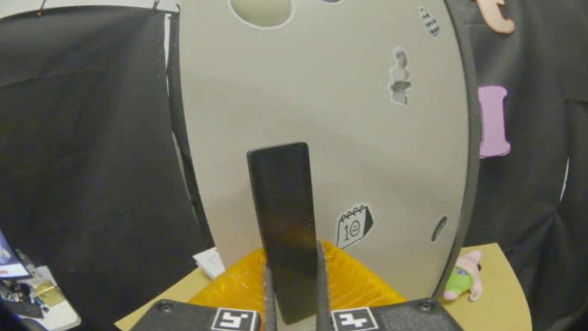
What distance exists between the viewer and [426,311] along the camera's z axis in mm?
58

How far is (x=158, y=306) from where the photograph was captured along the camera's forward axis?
0.061 metres

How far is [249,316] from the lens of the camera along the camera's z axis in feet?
0.209

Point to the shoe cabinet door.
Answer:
[324, 103]

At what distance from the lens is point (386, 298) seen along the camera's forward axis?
0.075 meters

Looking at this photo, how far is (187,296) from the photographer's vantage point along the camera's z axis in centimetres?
26.6

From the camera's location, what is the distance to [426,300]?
64mm

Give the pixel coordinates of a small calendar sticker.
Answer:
[354, 226]

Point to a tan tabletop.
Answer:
(498, 311)
